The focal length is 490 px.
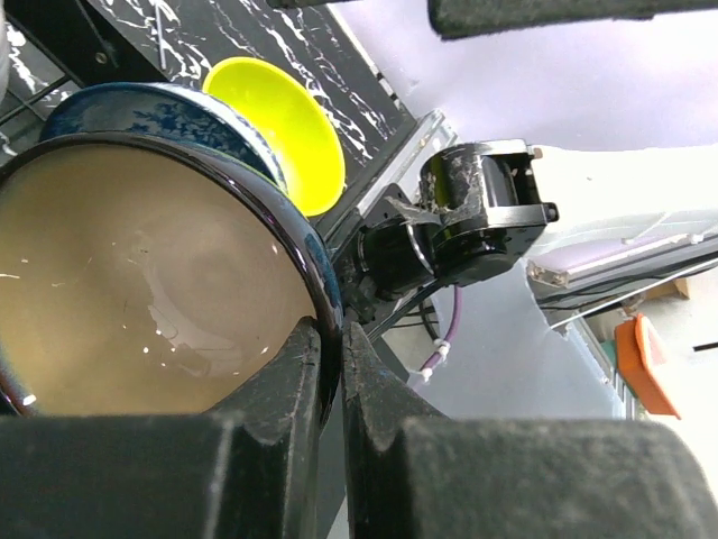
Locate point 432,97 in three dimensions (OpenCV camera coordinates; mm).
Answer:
(90, -212, 603)

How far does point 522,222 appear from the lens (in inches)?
12.07

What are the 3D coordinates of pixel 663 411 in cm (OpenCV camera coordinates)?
(123.1, 57.4, 198.8)

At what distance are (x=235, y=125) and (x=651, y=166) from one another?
284 millimetres

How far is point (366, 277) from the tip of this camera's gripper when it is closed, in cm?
24.0

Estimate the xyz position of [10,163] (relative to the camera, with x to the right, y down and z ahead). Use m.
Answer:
(-0.096, -0.029, 0.129)

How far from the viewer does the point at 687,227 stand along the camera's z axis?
0.349 m

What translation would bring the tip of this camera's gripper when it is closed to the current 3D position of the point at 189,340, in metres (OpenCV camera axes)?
(-0.051, 0.006, 0.019)

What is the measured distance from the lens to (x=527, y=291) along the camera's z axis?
647mm

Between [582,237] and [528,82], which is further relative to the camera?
[528,82]

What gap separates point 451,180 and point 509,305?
1.012 ft

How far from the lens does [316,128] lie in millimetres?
353

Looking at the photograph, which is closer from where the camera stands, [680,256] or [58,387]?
[58,387]

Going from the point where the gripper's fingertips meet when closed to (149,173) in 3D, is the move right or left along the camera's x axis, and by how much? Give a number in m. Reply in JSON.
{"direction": "left", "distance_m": 0.052}

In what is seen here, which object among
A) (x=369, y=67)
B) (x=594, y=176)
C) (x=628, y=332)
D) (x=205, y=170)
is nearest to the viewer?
(x=205, y=170)

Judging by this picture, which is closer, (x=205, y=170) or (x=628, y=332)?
(x=205, y=170)

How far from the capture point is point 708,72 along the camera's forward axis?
0.494 meters

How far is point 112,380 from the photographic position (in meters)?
0.167

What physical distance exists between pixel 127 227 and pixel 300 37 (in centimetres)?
37.1

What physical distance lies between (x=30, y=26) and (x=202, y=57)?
0.453ft

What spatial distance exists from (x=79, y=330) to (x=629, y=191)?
0.327 meters

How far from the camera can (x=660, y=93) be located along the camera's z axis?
51.8cm

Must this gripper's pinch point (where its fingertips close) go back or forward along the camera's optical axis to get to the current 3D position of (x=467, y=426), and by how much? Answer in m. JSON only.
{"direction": "back", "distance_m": 0.115}

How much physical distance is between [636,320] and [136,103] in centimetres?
223.1

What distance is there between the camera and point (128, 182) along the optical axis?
0.461 ft

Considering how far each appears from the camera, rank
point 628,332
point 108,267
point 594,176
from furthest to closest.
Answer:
point 628,332 > point 594,176 > point 108,267

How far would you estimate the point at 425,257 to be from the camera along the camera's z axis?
35.5cm
